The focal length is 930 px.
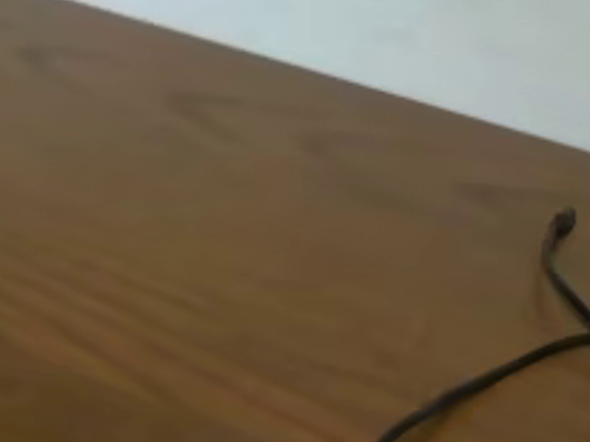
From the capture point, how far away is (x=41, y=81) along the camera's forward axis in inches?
23.27

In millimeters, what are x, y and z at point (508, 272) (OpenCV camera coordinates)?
(108, 26, 456)

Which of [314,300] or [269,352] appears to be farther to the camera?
[314,300]

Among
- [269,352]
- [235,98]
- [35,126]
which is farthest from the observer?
[235,98]

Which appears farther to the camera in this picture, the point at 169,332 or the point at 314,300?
the point at 314,300

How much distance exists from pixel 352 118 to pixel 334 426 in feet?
0.939

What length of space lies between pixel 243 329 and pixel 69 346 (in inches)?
2.73

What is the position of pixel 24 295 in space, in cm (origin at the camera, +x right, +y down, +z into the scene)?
(-11.1, 3.1, 40.4)

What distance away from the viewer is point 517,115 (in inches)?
23.95

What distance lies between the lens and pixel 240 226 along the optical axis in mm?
469

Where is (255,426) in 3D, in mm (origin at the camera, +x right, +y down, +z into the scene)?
(-14, 76, 348)

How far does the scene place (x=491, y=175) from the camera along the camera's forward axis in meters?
0.550

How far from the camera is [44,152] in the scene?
1.690 feet

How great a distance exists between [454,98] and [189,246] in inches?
10.01

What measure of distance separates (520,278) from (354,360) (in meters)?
0.115

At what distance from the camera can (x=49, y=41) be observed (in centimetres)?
64.8

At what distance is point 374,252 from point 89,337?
146mm

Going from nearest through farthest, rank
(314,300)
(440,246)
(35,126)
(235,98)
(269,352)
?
(269,352), (314,300), (440,246), (35,126), (235,98)

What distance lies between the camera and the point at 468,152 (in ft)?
1.886

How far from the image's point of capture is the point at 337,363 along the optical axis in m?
0.384

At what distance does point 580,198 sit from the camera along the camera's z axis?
0.537 meters

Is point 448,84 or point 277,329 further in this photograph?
point 448,84

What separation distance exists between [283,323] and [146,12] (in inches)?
14.63
